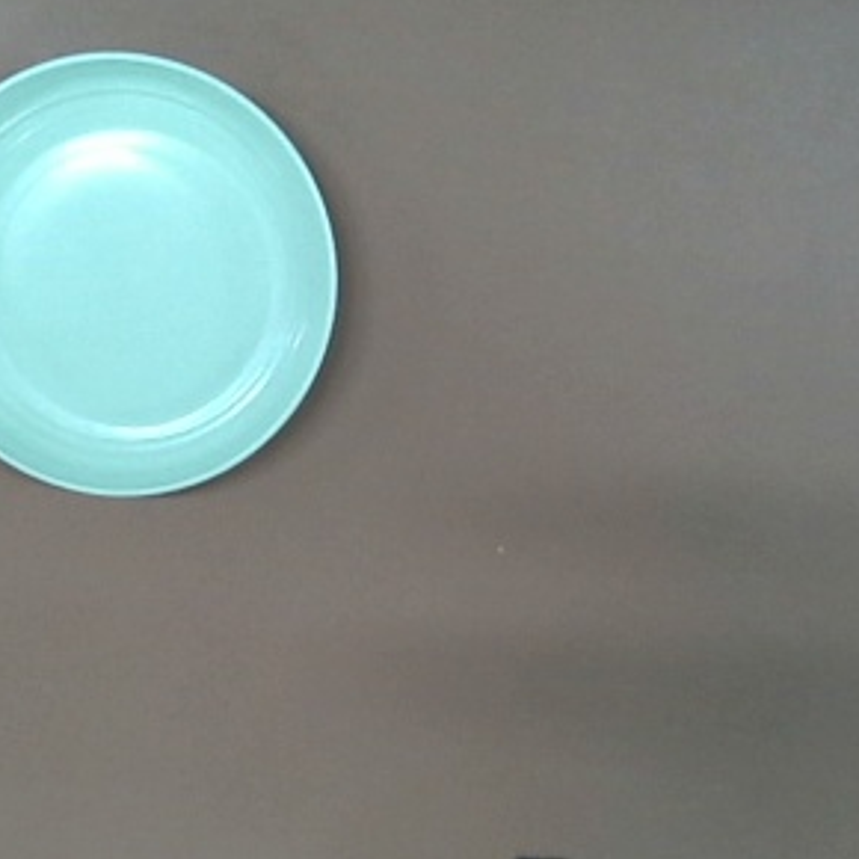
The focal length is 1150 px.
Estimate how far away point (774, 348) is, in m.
0.541
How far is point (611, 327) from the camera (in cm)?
54.2
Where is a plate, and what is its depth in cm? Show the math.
Position in the image: (119, 282)
Opposite edges: (118, 54), (118, 493)
Span in the image = 493 − 54 = 439 px
Actual span ≈ 19.9 cm
Distance = focal length × actual span ÷ span in the image = 1150 × 19.9 ÷ 439 = 52.1 cm
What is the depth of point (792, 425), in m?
0.549
